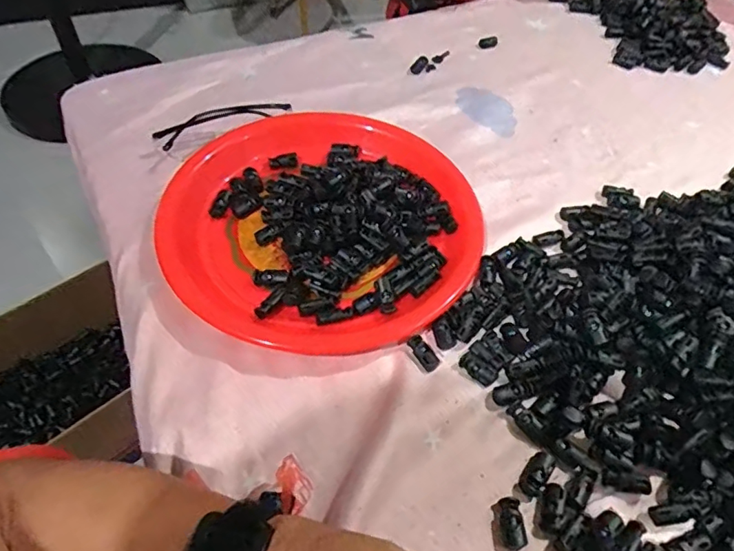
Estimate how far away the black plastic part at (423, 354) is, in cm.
38.3
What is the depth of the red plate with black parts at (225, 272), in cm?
46.1
